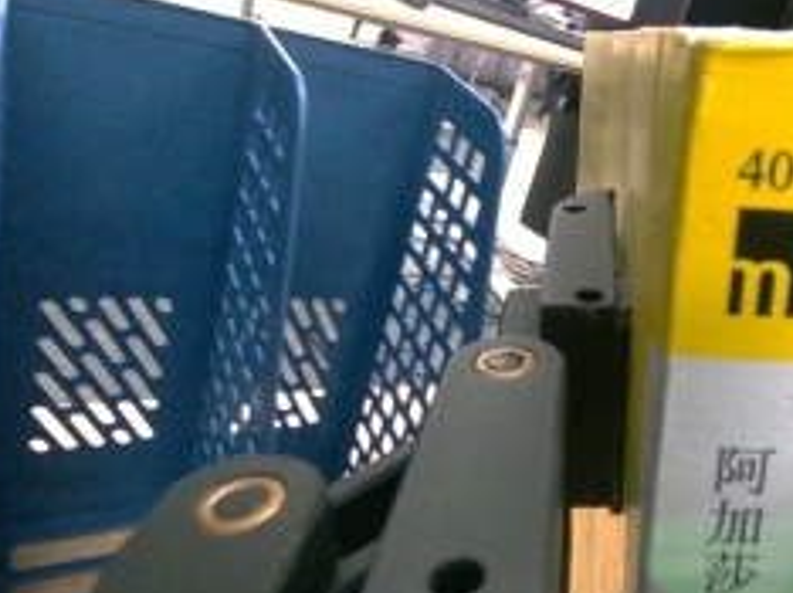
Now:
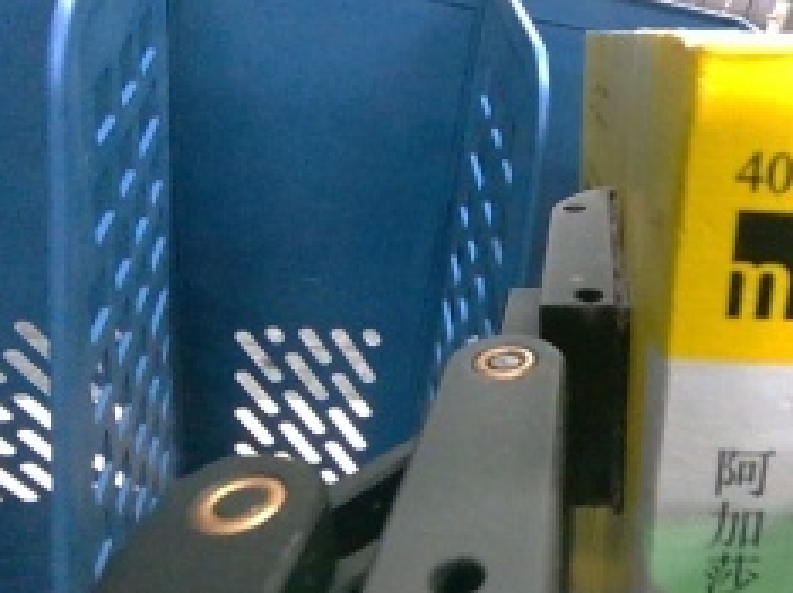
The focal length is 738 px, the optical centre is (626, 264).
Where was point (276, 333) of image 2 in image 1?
[78, 302]
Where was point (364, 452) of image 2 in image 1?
[156, 411]
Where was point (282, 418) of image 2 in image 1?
[80, 381]
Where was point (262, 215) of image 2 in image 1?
[73, 204]
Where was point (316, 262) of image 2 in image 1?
[117, 242]
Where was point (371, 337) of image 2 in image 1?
[164, 304]
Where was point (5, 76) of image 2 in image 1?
out of view
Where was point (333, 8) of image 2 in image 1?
[137, 51]
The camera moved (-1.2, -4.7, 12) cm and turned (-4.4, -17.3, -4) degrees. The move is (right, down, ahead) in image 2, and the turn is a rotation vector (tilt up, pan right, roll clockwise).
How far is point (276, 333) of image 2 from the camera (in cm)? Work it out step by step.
Same point in image 1: (78, 302)
Lens distortion: small
Without the rotation = (78, 302) rotated by (4.4, 17.3, 4) degrees = (368, 218)
Shift in y = 218 - 333 = -115 px
Pixels from centre = 218 - 264 = -46 px
Depth = (focal length · move down - pixels from centre · move ahead) / shift = (738 · (-4.7) - (-46) · 12) / (-115) = (-3468.6 - (-552)) / (-115) = -2916.6 / (-115) = 25.4 cm
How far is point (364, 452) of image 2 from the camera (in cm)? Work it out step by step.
Same point in image 1: (156, 411)
Lens distortion: small
Without the rotation = (156, 411) rotated by (4.4, 17.3, 4) degrees = (423, 316)
Shift in y = 316 - 452 = -136 px
Pixels from centre = 316 - 264 = 52 px
Depth = (focal length · move down - pixels from centre · move ahead) / shift = (738 · (-4.7) - 52 · 12) / (-136) = (-3468.6 - 624) / (-136) = -4092.6 / (-136) = 30.1 cm
